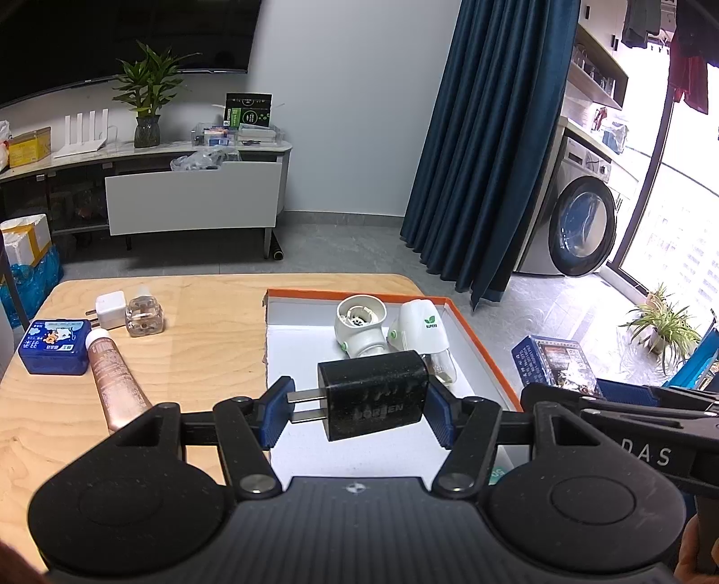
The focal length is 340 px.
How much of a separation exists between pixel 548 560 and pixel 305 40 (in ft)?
5.189

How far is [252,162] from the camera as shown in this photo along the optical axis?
37.47 inches

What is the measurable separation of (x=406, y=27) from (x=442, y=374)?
1567mm

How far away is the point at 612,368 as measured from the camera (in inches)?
46.47

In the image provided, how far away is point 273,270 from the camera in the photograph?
4.041 ft

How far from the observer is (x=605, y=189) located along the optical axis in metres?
1.077

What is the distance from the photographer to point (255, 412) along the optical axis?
0.105 meters

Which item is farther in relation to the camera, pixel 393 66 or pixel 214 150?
pixel 393 66

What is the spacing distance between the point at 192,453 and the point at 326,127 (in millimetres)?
1474

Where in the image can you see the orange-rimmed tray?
(485, 346)

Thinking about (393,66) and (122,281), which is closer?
(122,281)

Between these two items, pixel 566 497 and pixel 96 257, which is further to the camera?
pixel 96 257

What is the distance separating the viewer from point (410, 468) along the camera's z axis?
0.850 ft

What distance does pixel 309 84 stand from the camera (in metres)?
1.208

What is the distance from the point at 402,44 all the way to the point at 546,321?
4.699 feet

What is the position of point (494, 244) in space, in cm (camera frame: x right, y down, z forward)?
(49.4, -23.0, 113.6)

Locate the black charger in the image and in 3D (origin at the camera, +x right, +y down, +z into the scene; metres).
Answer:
(373, 394), at (0.006, 0.033, 0.126)

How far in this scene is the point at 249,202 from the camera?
1.028m

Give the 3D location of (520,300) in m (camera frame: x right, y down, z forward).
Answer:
(0.758, -0.034, 1.453)
